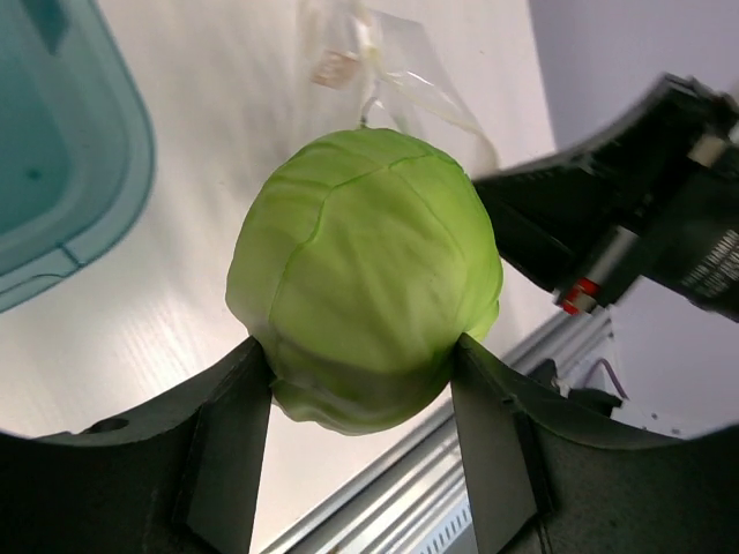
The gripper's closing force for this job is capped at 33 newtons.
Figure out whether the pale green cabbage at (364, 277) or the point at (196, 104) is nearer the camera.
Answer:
The pale green cabbage at (364, 277).
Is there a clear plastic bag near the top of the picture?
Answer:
Yes, there is
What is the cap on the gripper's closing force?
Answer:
The closing force is capped at 33 newtons.
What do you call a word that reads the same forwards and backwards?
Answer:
A palindrome
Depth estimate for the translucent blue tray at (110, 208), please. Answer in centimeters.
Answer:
25.6 cm.
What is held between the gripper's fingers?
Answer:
A green cabbage
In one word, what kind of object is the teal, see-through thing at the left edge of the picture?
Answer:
Container
